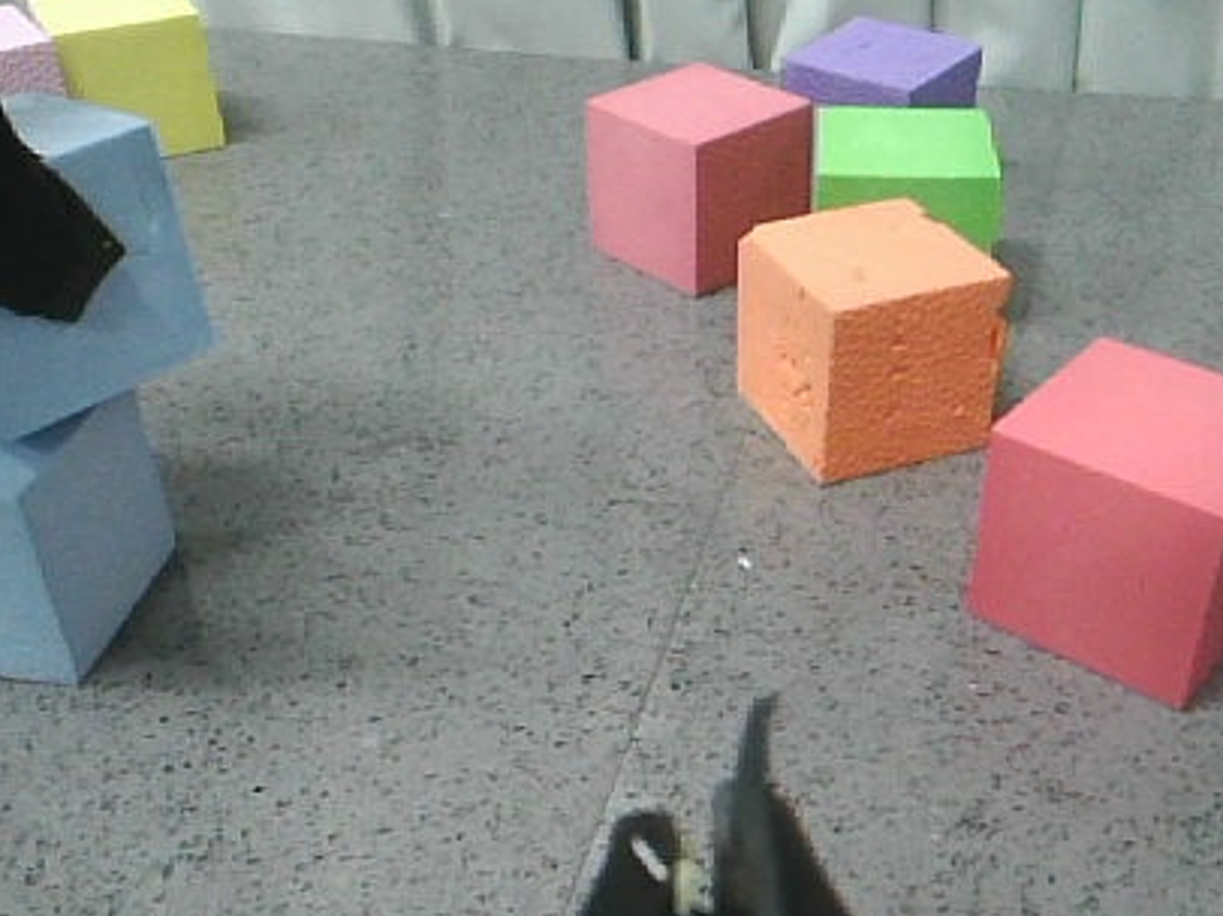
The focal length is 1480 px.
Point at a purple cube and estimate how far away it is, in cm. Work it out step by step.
Position in the image: (875, 61)
Edges: (788, 59), (981, 66)
Size in pixels = √((981 - 788)² + (66 - 59)²) = 193 px
True size ≈ 7.7 cm
Distance = focal length × true size / size in pixels = 1480 × 7.7 / 193 = 59.0 cm
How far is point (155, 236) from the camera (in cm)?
35.6
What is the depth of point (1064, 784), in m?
0.352
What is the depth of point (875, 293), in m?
0.424
